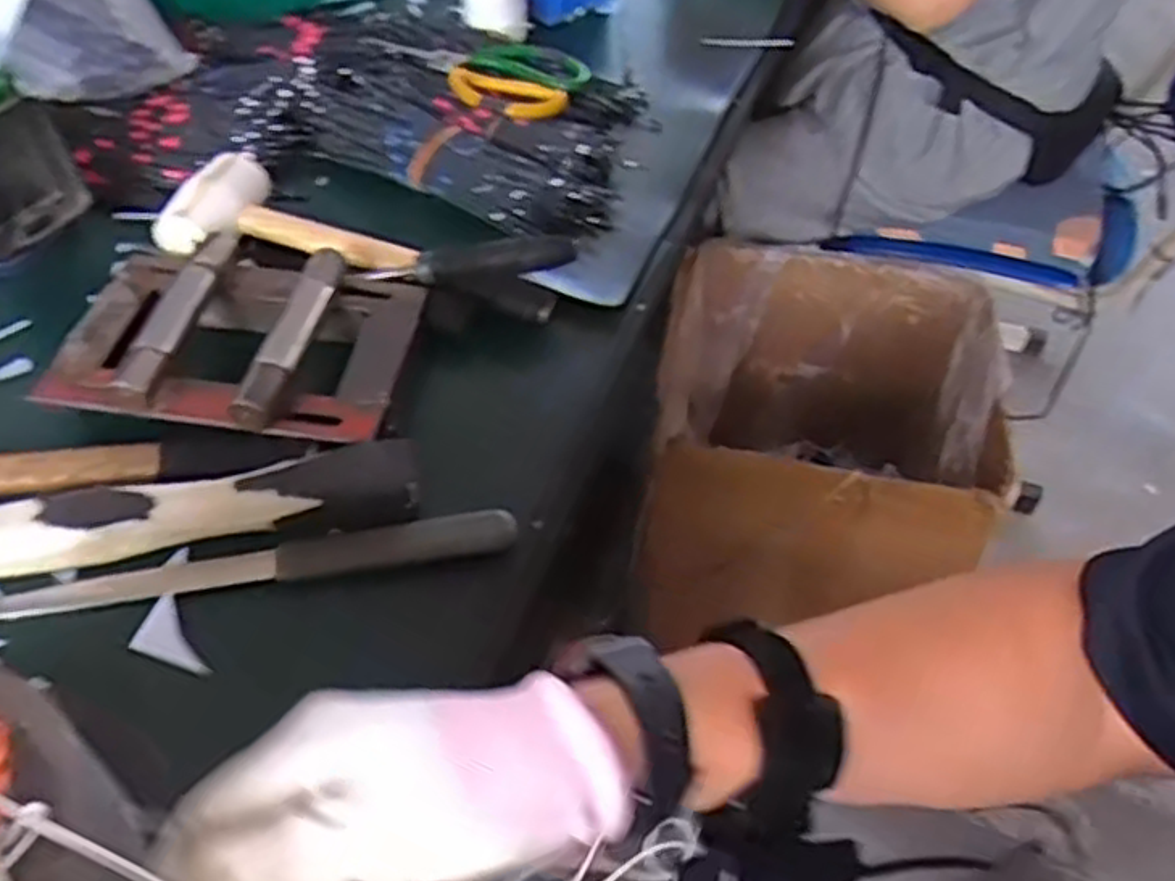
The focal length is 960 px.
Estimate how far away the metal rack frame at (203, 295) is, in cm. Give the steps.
Edge pixels: (85, 312), (409, 355)
Physical span ≈ 19.2 cm
Span in pixels = √((409 - 85)² + (355 - 312)²) = 327 px
Depth = focal length × physical span / span in pixels = 960 × 19.2 / 327 = 56.4 cm
